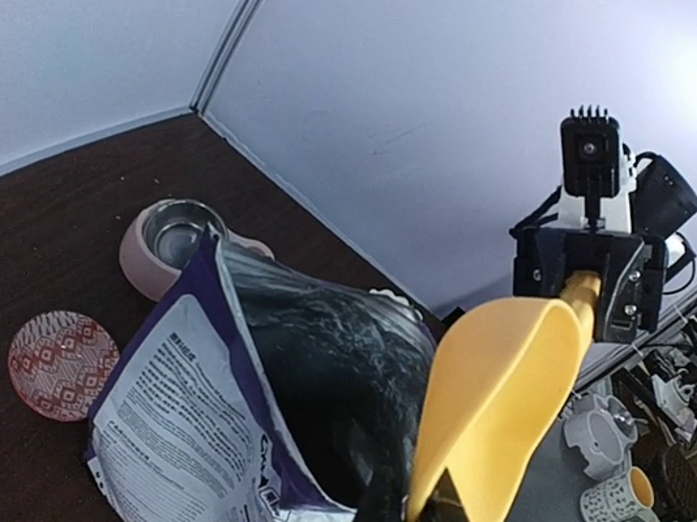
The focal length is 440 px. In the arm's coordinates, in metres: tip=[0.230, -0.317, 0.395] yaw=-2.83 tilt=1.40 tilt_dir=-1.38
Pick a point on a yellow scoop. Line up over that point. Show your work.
Yellow scoop: pixel (505, 368)
Going straight down, the gripper lands at: (410, 486)
Error right in the image ≈ 0.009 m
Error up in the image ≈ 0.022 m
Image right, in the arm's axes = (cos(yaw), sin(yaw)) = (cos(-2.83), sin(-2.83)) = (-0.952, -0.307)
Image up, in the arm's axes = (-sin(yaw), cos(yaw)) = (0.307, -0.952)
Move = error right × image right + error up × image up = 0.009 × (-0.952, -0.307) + 0.022 × (0.307, -0.952) = (-0.002, -0.024) m
New position = tip + move = (0.230, -0.317) + (-0.002, -0.024) = (0.228, -0.341) m
Distance to move = √((-0.002)² + (-0.024)²) = 0.024 m
Lined up already (within 0.02 m)? 0.024 ≥ 0.02, so no
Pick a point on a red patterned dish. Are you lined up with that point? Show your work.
Red patterned dish: pixel (61, 353)
Going straight down, the gripper lands at: (410, 486)
Error right in the image ≈ -0.195 m
Error up in the image ≈ 0.180 m
Image right, in the arm's axes = (cos(yaw), sin(yaw)) = (cos(-2.83), sin(-2.83)) = (-0.952, -0.307)
Image up, in the arm's axes = (-sin(yaw), cos(yaw)) = (0.307, -0.952)
Move = error right × image right + error up × image up = -0.195 × (-0.952, -0.307) + 0.180 × (0.307, -0.952) = (0.241, -0.111) m
New position = tip + move = (0.230, -0.317) + (0.241, -0.111) = (0.471, -0.428) m
Distance to move = √(0.241² + (-0.111)²) = 0.265 m
Lined up (within 0.02 m)? 0.265 ≥ 0.02, so no
